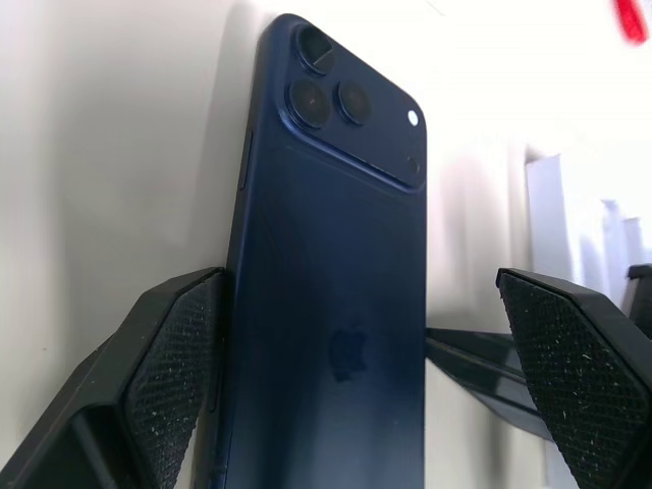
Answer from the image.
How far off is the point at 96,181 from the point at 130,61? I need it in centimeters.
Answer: around 3cm
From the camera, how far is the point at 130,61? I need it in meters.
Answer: around 0.10m
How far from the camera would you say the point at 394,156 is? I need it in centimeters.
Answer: around 14cm
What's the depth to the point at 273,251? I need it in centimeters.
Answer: around 10cm
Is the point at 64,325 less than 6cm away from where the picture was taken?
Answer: no
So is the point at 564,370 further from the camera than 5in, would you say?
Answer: no
